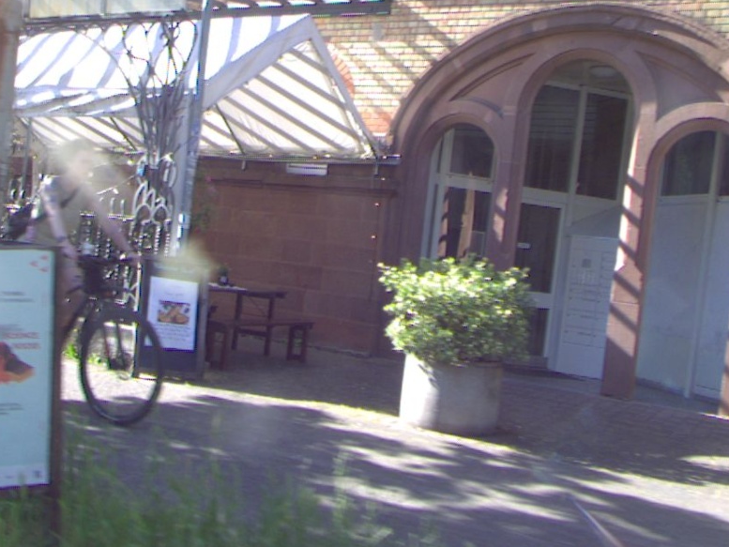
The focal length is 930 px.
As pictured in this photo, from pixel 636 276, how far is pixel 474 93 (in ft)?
9.25

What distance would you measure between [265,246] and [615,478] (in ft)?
22.9

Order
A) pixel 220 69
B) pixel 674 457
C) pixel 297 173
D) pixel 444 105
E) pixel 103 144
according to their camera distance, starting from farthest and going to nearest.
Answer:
pixel 103 144
pixel 297 173
pixel 444 105
pixel 220 69
pixel 674 457

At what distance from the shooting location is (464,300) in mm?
6662

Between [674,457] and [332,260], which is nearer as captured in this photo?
[674,457]

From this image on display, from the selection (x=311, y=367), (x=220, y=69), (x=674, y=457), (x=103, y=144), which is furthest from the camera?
(x=103, y=144)

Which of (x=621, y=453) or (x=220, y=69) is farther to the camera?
(x=220, y=69)

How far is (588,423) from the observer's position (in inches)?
329

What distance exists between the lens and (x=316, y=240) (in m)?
11.8

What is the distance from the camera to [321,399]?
306 inches

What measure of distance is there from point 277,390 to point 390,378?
213 centimetres

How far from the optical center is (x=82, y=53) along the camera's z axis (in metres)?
10.1

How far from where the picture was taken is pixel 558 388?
1048 centimetres

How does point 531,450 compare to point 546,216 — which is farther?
point 546,216

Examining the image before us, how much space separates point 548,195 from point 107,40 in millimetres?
6119

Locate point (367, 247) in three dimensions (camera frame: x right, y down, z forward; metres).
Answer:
(0.02, -0.32, 11.47)

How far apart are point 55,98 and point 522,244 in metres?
6.61

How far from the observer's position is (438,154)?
1191cm

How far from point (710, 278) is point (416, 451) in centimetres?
653

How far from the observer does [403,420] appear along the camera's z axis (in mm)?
7054

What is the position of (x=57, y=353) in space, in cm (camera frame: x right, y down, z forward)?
(-111, 28, 328)

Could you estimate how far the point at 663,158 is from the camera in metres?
10.4

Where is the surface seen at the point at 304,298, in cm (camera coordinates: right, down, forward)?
(-79, 31, 1183)
